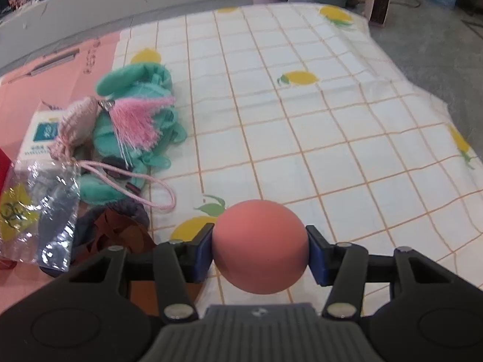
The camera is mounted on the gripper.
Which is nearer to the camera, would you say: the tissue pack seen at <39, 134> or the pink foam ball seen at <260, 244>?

pink foam ball

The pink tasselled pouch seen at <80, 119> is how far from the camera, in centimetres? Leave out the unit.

21.9

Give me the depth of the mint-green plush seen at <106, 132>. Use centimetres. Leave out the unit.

24.8

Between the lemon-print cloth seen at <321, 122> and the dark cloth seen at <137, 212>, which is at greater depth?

lemon-print cloth

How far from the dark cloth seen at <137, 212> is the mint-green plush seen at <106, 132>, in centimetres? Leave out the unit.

9.8

